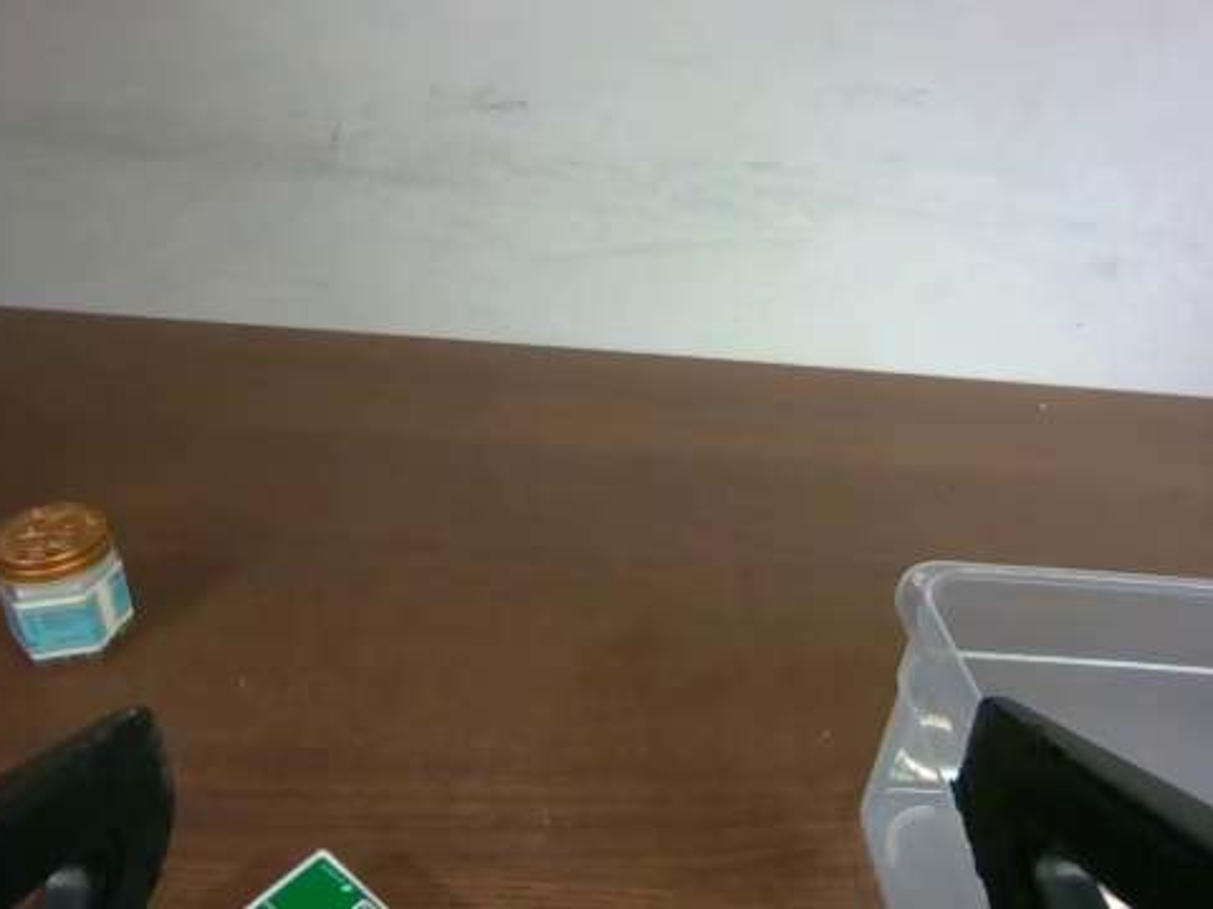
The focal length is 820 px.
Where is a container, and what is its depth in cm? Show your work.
Location: (56, 564)
Edges: (36, 509), (84, 653)
Apparent size = √((84 - 36)² + (653 - 509)²) = 152 px
Actual size ≈ 5.9 cm
Distance from the camera = focal length × actual size / apparent size = 820 × 5.9 / 152 = 31.8 cm
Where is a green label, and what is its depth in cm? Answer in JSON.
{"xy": [322, 872], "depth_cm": 22.8}
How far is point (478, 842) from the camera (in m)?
0.27
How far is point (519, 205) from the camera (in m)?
0.58
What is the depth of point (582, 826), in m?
0.28
